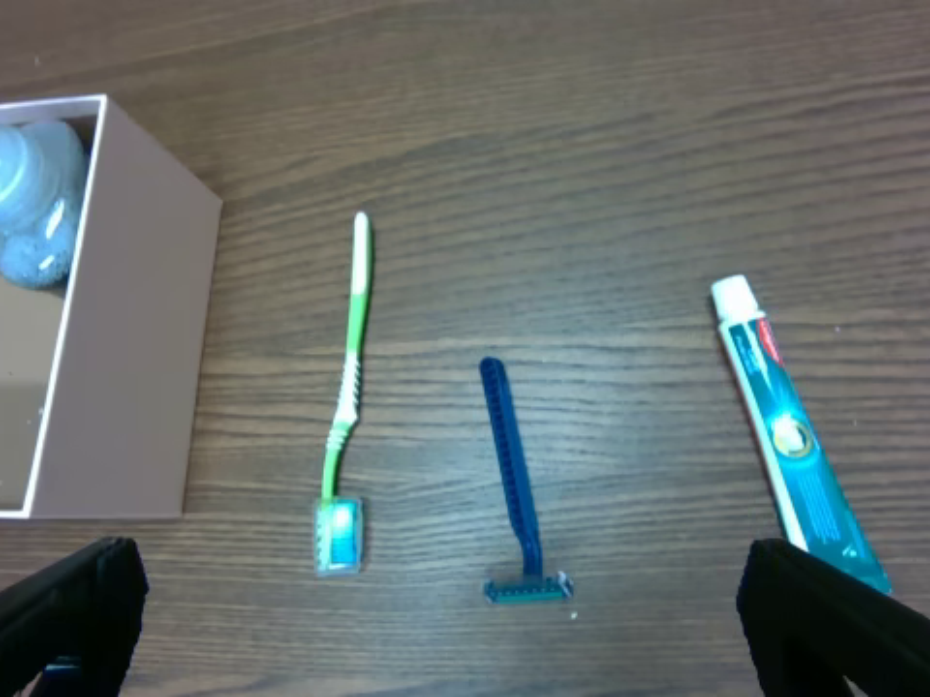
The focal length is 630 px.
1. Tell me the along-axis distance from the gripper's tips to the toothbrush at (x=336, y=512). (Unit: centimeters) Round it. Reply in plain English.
Counting only the direction the gripper points, the toothbrush at (x=336, y=512) is ahead of the jaw tips by 17 cm.
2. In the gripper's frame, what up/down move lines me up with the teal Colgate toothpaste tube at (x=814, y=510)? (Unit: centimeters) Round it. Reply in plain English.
The TCP, moving up or down in gripper coordinates to center on the teal Colgate toothpaste tube at (x=814, y=510), needs to go 10 cm down.
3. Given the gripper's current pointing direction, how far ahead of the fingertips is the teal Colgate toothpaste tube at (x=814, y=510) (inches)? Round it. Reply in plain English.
Ignoring sideways offset, the teal Colgate toothpaste tube at (x=814, y=510) is ahead of the fingertips along the approach axis by 5 in.
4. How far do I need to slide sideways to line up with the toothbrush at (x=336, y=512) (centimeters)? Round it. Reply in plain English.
The left/right displacement of the toothbrush at (x=336, y=512) relative to the tool tip is 5 cm left.
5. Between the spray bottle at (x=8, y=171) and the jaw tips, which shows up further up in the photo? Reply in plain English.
The spray bottle at (x=8, y=171) is further up in the photo.
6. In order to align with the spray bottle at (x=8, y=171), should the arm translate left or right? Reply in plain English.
With the gripper as reference, the spray bottle at (x=8, y=171) sits to the left.
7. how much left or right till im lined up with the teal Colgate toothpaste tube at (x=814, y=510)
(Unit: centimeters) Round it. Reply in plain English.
The side offset from the fingertips to the teal Colgate toothpaste tube at (x=814, y=510) works out to 16 cm right.
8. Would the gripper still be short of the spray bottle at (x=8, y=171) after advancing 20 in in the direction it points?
No
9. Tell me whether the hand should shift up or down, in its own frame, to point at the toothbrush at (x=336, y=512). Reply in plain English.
For pointing at the toothbrush at (x=336, y=512), the required vertical shift in the gripper's own frame is down.
